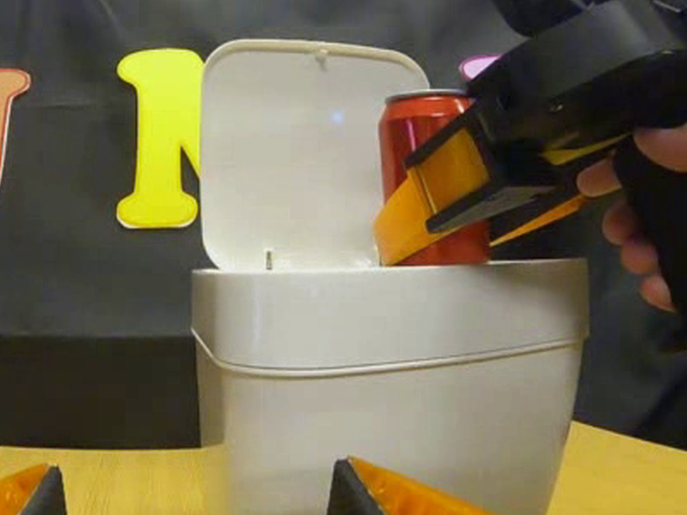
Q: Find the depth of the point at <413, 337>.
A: 20.6 cm
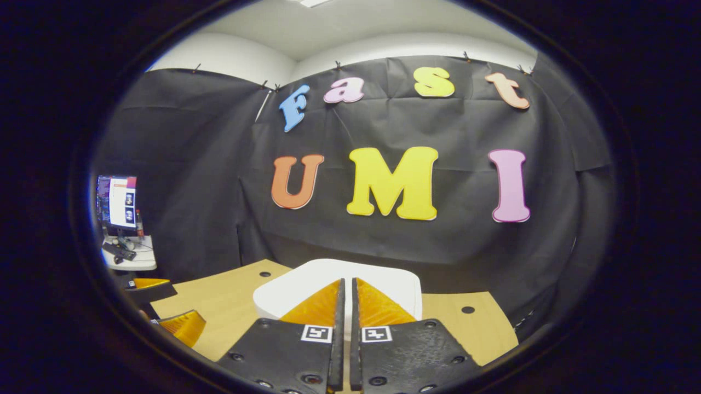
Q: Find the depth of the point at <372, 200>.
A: 67.0 cm
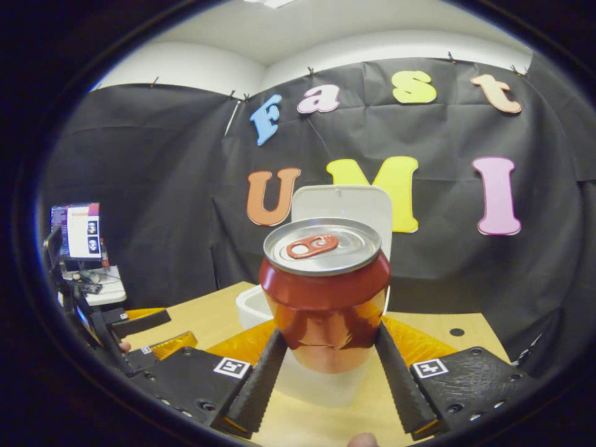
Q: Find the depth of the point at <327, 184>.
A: 77.5 cm
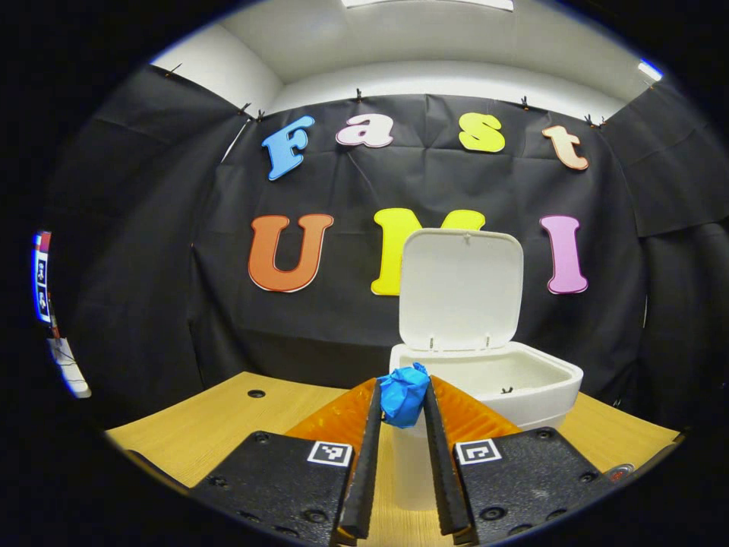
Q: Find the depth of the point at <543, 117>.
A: 62.3 cm
